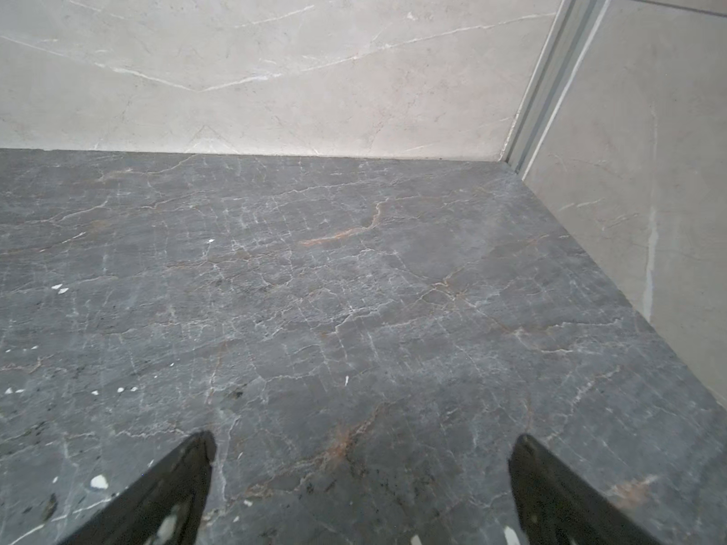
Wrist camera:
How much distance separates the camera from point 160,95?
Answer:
37.4 cm.
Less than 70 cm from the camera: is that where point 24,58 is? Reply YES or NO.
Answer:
YES.
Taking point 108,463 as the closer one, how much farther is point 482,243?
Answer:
15.5 cm more distance.
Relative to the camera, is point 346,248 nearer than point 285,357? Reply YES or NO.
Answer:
NO.
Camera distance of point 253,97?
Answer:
I'd say 38.7 cm.
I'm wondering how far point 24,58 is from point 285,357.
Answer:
Somewhere around 44.3 cm.
